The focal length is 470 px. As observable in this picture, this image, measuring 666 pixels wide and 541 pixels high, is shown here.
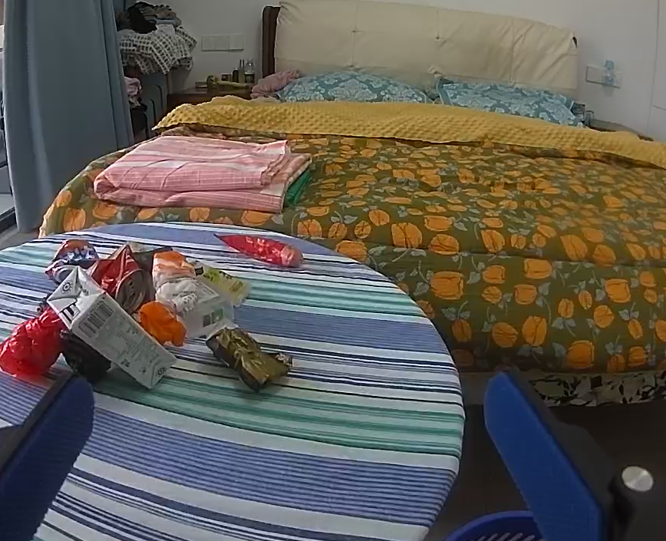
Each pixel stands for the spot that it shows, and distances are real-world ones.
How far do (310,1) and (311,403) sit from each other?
7.963ft

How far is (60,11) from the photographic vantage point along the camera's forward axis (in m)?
1.521

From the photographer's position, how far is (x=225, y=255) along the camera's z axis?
2.092ft

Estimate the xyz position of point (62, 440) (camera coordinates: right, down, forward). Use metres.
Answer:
(-0.059, 0.039, 0.088)

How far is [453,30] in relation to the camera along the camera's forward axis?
2181 millimetres

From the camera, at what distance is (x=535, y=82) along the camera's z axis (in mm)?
2222

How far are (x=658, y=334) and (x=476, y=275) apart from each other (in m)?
0.336

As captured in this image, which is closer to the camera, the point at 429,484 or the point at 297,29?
the point at 429,484

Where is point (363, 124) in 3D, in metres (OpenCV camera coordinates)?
(0.092, -0.420, 1.323)

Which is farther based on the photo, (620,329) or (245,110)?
(245,110)

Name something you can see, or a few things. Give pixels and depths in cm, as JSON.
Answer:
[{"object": "folded pink striped sheet", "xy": [203, 173], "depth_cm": 75.5}, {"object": "bed", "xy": [555, 232], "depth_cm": 74.1}]

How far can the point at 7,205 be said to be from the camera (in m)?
1.947

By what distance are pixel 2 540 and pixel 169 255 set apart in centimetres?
42.5

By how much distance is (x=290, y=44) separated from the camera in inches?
90.63

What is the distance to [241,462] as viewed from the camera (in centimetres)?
32.7

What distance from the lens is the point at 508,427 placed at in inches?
4.13

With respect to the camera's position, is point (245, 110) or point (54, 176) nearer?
point (245, 110)

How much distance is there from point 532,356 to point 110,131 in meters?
2.037
